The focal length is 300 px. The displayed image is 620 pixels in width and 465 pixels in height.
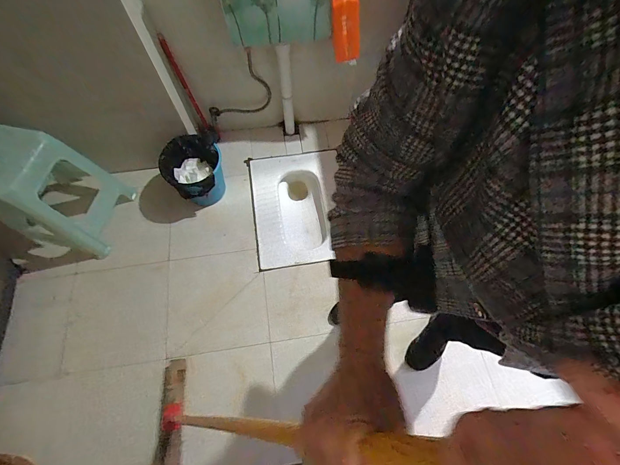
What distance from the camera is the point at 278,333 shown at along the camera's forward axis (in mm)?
1214

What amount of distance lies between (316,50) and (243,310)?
3.387 ft

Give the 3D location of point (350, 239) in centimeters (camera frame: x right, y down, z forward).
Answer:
(4.3, 0.7, 31.9)

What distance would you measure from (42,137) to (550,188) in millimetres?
1334

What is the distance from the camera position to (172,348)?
1134 millimetres

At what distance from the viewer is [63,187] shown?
1315 mm

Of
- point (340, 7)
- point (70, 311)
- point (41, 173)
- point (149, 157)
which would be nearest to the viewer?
point (340, 7)

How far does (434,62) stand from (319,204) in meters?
1.336

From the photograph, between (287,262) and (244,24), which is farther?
(287,262)

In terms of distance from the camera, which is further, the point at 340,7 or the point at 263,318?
the point at 263,318

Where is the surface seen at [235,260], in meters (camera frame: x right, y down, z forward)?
(-0.325, 0.121, 1.312)

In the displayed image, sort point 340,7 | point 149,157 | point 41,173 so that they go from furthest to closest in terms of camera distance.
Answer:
point 149,157
point 41,173
point 340,7

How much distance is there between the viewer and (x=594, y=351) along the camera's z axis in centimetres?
17.6

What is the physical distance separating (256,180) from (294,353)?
2.552 feet

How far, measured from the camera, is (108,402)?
1.113 meters

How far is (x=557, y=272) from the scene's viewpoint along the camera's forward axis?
18.4 cm

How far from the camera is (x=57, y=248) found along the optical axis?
1.232m

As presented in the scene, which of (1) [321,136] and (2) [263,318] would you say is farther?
(1) [321,136]

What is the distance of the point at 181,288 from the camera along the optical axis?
1239 millimetres

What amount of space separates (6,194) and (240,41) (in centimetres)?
93.3

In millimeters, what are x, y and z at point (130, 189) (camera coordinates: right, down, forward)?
(-814, -194, 1364)

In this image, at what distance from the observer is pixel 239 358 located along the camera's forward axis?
3.850 feet

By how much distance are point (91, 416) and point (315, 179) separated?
1.296m
